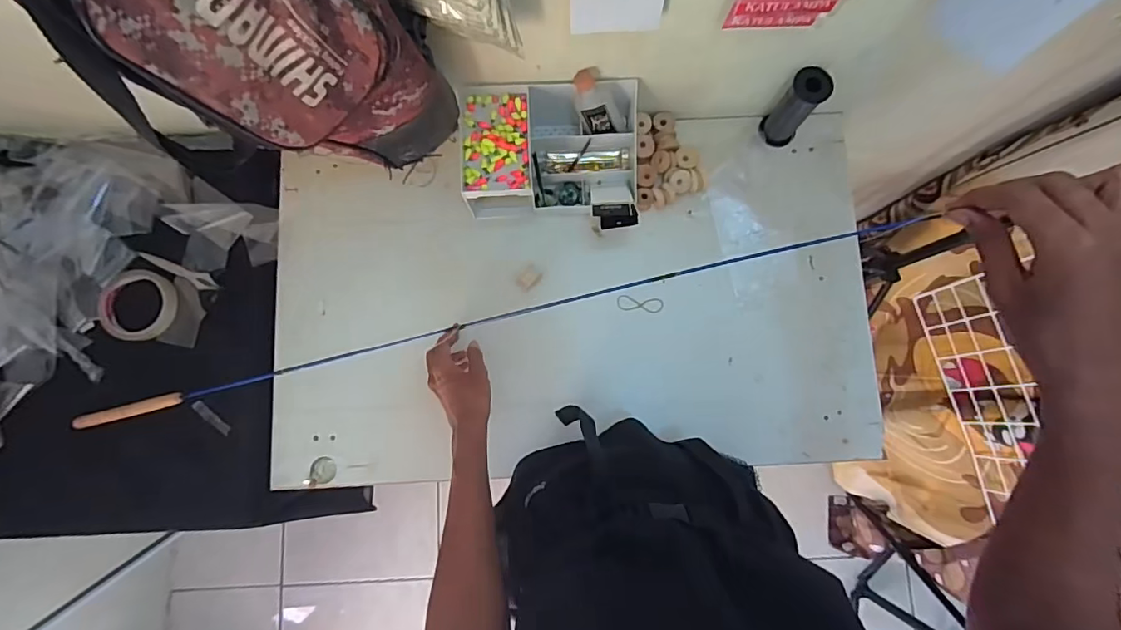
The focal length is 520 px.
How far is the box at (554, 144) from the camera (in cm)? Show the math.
Edge pixels: (460, 148), (637, 148)
True span ≈ 23.8 cm
Span in pixels = 637 − 460 = 177 px
Distance from the camera = focal length × true span / span in pixels = 520 × 23.8 / 177 = 69.9 cm
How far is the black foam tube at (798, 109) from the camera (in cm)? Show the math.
Edge pixels: (826, 71), (764, 142)
True span ≈ 12.7 cm
Span in pixels = √((826 − 764)² + (142 − 71)²) = 94 px
Distance from the camera = focal length × true span / span in pixels = 520 × 12.7 / 94 = 70.3 cm
